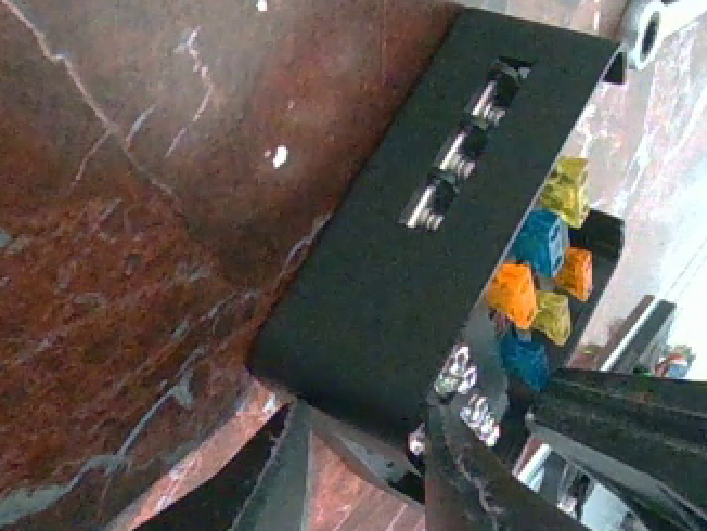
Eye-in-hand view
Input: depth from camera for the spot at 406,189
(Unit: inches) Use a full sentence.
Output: From where the picture was taken, the spot at 406,189 is about 5.9 inches away.
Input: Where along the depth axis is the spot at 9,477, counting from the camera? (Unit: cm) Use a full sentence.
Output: Along the camera's viewing axis, the spot at 9,477 is 10.9 centimetres out.
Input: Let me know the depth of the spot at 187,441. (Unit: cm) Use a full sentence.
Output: The estimated depth of the spot at 187,441 from the camera is 14.1 centimetres.
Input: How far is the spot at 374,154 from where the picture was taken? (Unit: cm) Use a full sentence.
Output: The camera is separated from the spot at 374,154 by 15.9 centimetres.
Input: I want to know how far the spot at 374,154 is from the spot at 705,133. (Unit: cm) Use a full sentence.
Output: The vector from the spot at 374,154 to the spot at 705,133 has a length of 35.9 centimetres.
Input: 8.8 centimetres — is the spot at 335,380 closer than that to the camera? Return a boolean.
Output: False
